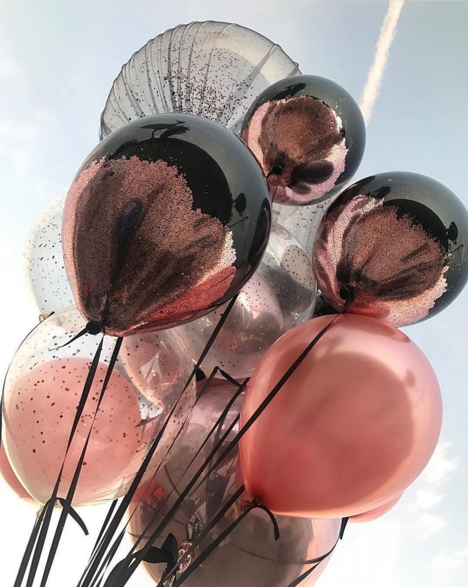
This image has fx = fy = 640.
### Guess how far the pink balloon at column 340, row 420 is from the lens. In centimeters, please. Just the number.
88.5

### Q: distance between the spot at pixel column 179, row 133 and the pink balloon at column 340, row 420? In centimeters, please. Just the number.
44.2

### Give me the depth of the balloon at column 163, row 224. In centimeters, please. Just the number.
78.0

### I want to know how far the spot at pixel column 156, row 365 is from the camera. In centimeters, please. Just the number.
98.4

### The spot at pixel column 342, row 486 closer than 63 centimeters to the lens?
no

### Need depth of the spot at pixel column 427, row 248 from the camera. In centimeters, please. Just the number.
96.5

